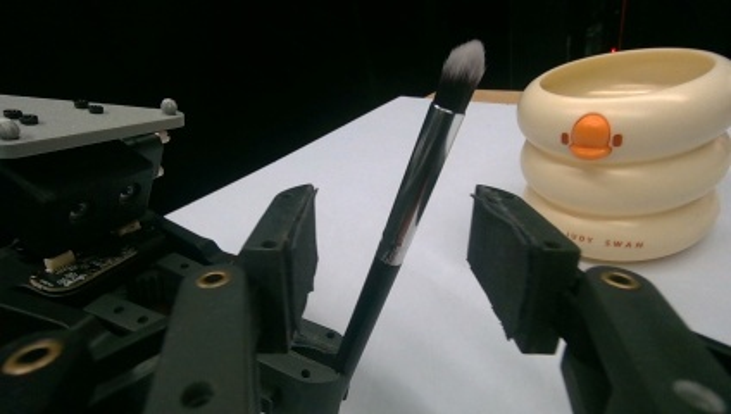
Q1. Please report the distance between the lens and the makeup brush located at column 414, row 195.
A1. 8.8cm.

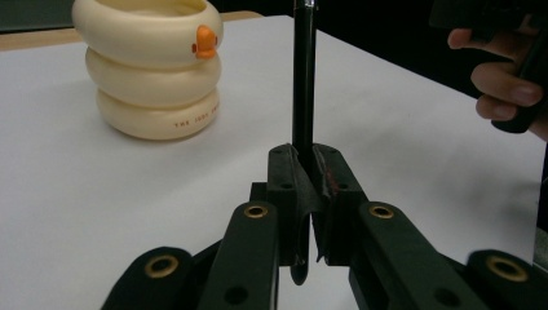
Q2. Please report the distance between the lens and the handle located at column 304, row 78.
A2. 9.6cm.

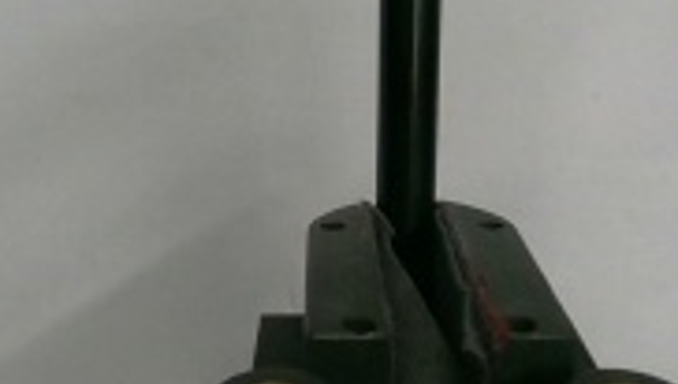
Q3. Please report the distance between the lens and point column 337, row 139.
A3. 14.7cm.

